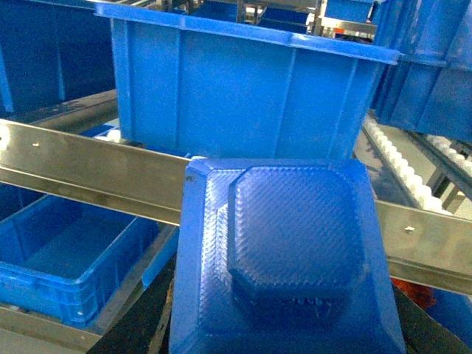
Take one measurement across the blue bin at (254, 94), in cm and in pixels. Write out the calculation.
True size ≈ 29.8 cm
Edges: (115, 73), (365, 112)
Size in the image = sqrt((365 - 115)^2 + (112 - 73)^2) = 253 px
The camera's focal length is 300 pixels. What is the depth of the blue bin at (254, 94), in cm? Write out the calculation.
Distance = focal length * true size / size in the image = 300 * 29.8 / 253 = 35.3 cm
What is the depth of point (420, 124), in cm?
73.5
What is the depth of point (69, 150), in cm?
37.5
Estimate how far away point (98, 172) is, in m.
0.378
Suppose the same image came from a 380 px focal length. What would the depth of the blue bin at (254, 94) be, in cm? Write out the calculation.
Distance = focal length * true size / size in the image = 380 * 29.8 / 253 = 44.8 cm
